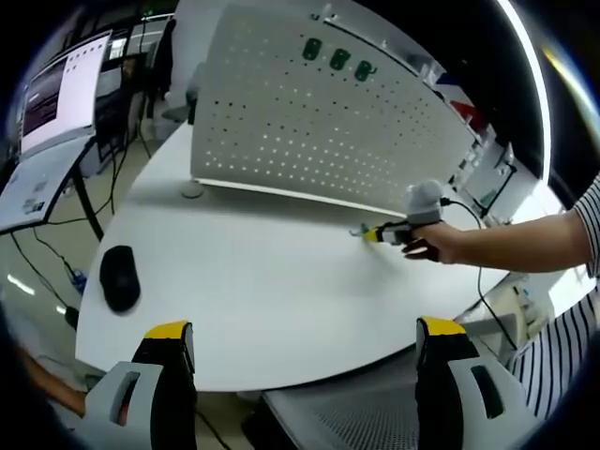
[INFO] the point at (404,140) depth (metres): 0.39
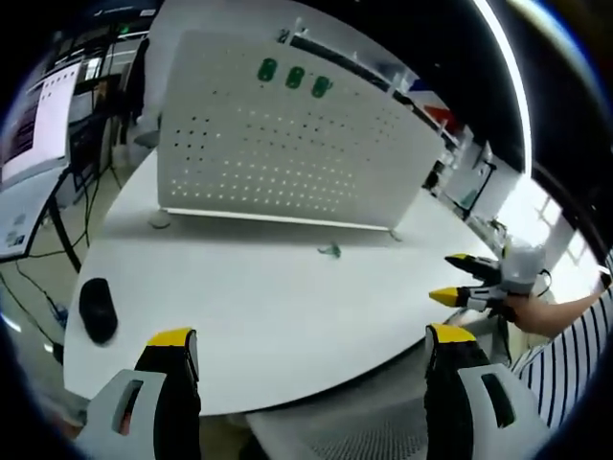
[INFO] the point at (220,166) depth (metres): 0.35
